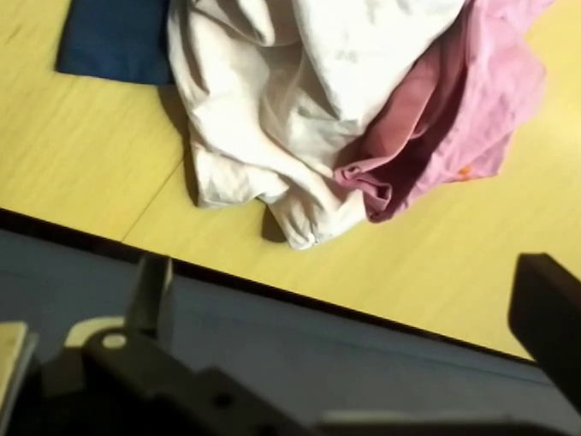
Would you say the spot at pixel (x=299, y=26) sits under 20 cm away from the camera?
No.
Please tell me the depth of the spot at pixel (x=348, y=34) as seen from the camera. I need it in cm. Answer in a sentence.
Relative to the camera, the spot at pixel (x=348, y=34) sits at a depth of 37 cm.
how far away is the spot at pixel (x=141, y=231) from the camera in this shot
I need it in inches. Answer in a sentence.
In this image, the depth of the spot at pixel (x=141, y=231) is roughly 19 in.
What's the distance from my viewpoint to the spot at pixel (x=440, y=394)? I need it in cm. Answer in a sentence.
The camera sees the spot at pixel (x=440, y=394) at a depth of 89 cm.
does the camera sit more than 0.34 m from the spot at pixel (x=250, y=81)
Yes.
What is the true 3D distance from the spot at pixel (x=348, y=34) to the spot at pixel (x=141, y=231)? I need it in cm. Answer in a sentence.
The segment joining the spot at pixel (x=348, y=34) and the spot at pixel (x=141, y=231) has a length of 23 cm.
